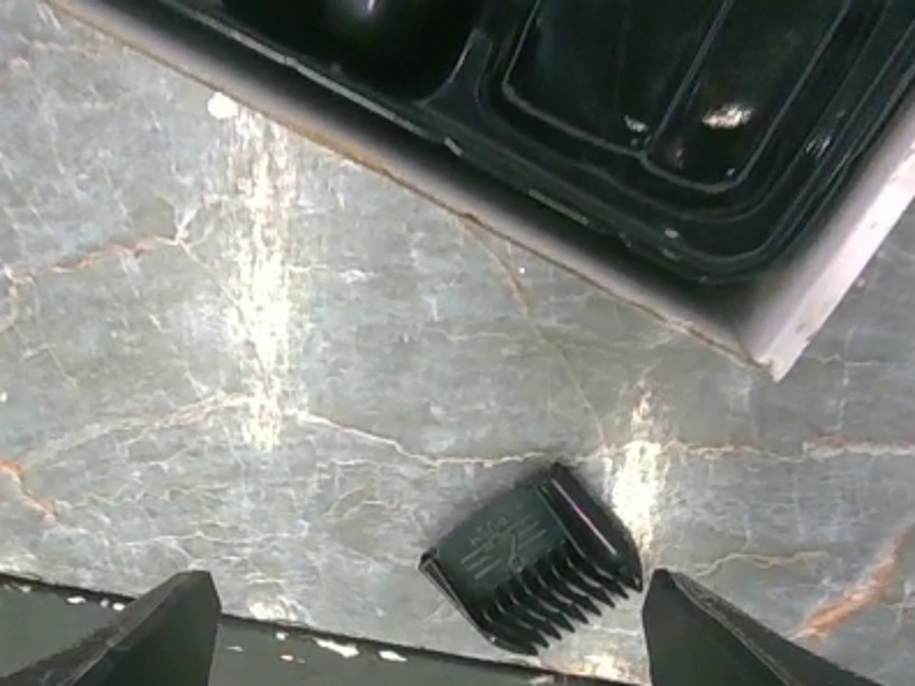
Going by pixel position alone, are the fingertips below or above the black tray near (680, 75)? Below.
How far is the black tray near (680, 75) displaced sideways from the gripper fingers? Right by 1.7 inches.
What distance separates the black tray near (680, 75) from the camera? Approximately 6.1 inches.
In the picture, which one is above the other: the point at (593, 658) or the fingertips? The fingertips.
